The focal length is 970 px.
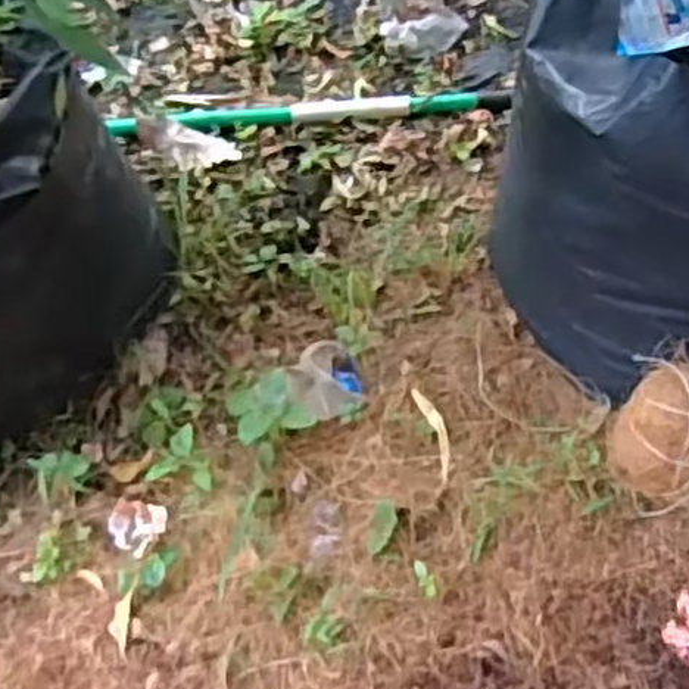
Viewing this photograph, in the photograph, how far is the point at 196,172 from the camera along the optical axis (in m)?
1.013

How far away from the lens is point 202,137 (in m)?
1.046

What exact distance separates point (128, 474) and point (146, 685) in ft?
0.559

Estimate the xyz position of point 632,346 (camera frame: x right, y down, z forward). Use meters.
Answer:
(0.219, 0.002, 0.719)

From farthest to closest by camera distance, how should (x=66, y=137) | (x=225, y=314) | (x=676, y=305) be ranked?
1. (x=225, y=314)
2. (x=66, y=137)
3. (x=676, y=305)

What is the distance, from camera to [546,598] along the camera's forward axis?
2.282ft

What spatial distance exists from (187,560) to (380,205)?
0.400 m

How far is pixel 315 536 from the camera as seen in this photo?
0.731m

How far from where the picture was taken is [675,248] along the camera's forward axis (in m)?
0.619

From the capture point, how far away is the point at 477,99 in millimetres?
1031

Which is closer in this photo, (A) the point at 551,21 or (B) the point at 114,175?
(A) the point at 551,21

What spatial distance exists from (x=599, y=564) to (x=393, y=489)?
162 mm

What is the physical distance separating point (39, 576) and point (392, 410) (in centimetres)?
28.6

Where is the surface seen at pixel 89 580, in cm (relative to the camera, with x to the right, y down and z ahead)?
(-18.2, 16.9, 75.1)

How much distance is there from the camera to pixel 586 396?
2.567 ft

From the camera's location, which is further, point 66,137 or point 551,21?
point 66,137

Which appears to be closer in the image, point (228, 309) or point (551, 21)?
point (551, 21)

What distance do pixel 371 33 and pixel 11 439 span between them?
0.620 meters

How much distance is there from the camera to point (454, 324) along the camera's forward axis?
84.1 centimetres

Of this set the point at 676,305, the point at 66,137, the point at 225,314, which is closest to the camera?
the point at 676,305

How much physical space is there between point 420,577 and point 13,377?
34.0 cm

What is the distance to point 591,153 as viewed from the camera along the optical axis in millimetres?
625

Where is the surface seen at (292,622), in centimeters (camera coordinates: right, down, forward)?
(-3.3, 18.9, 69.6)
